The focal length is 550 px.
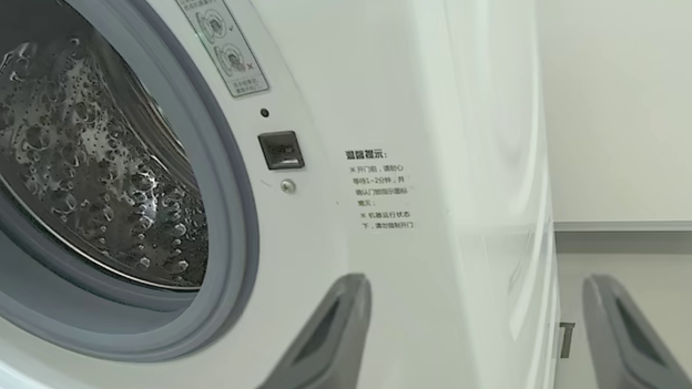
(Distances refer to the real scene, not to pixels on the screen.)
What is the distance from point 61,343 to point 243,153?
276 mm

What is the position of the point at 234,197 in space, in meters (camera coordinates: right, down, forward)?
(-0.068, 0.002, 0.354)

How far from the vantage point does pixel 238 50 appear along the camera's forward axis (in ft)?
1.02

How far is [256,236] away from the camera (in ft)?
1.21

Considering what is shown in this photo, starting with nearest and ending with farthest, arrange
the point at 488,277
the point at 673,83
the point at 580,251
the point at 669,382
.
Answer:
the point at 669,382
the point at 488,277
the point at 673,83
the point at 580,251

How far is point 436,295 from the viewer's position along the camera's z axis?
0.31 meters

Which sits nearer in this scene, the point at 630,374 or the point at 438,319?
the point at 630,374

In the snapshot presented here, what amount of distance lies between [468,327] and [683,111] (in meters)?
0.69

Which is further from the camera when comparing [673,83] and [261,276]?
[673,83]

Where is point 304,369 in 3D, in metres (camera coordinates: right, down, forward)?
(-0.007, 0.028, 0.086)

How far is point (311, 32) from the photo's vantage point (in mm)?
273

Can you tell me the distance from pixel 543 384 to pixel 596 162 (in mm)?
446

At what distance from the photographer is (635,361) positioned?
7.9 cm

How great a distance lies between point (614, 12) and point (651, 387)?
85.0 centimetres

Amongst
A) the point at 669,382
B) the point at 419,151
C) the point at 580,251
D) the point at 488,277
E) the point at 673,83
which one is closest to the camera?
the point at 669,382

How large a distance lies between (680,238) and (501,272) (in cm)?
77.8

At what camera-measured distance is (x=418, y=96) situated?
26.8 centimetres

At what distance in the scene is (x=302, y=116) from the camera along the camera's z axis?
31.5cm

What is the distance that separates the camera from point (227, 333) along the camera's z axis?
41.8 cm

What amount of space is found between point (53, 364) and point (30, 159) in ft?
0.62

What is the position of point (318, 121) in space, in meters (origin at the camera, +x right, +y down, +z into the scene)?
(-0.014, -0.037, 0.291)

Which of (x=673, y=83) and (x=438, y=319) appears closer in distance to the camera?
(x=438, y=319)

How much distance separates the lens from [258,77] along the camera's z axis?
31.5 cm
